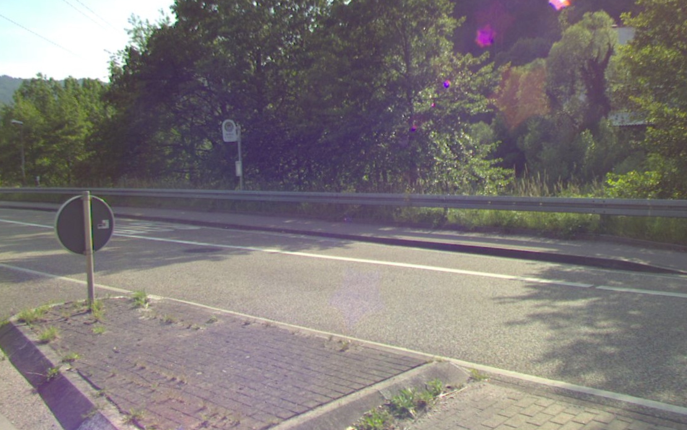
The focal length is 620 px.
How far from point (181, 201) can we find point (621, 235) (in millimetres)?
17698

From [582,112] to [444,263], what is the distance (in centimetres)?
4276

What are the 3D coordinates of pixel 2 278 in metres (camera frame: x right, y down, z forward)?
(-5.17, 0.92, 9.71)

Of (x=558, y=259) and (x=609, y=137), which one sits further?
(x=609, y=137)

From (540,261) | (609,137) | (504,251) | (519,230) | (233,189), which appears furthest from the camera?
(609,137)

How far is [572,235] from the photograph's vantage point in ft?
39.9

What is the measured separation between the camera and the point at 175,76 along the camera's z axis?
3042 cm

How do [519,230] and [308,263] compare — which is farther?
[519,230]

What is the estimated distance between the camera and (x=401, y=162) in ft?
59.3

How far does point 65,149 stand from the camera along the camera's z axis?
4797 cm

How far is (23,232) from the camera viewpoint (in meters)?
19.2

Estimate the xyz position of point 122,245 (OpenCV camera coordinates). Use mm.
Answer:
(-5072, 666, 14507)

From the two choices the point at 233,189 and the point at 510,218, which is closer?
the point at 510,218

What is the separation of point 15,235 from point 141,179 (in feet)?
48.1

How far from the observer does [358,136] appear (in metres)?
18.1

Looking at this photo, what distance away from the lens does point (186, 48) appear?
97.2 feet

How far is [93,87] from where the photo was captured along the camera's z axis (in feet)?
214

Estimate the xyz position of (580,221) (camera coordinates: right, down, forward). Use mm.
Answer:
(4770, 131, 12237)

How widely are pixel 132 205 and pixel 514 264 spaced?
21269 mm

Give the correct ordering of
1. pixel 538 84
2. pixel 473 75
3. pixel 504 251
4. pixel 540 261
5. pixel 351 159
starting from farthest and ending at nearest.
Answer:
pixel 538 84 > pixel 473 75 > pixel 351 159 > pixel 504 251 > pixel 540 261

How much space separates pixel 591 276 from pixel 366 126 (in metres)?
9.81

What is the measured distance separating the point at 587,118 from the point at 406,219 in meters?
39.2

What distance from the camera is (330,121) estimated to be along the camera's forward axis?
1997 centimetres
